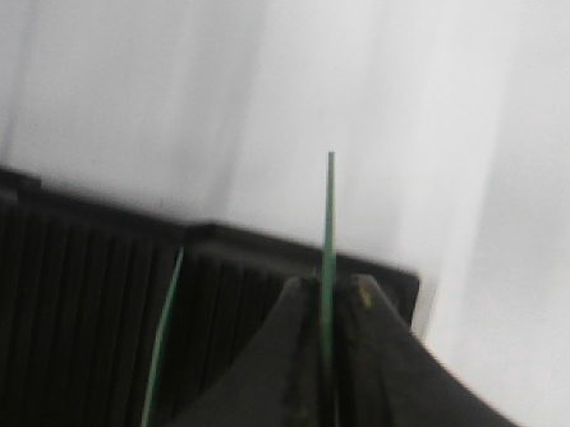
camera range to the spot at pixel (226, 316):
9.5 in
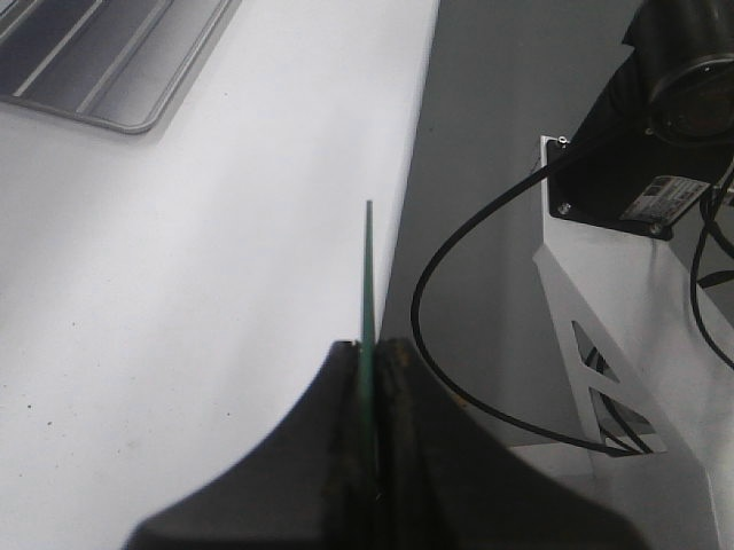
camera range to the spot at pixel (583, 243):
16.4 in
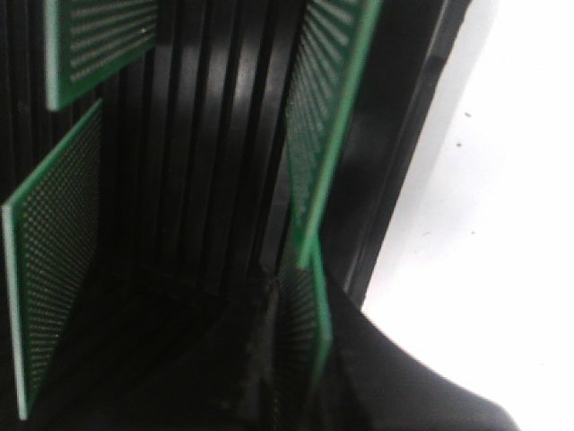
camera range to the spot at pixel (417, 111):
5.0 in
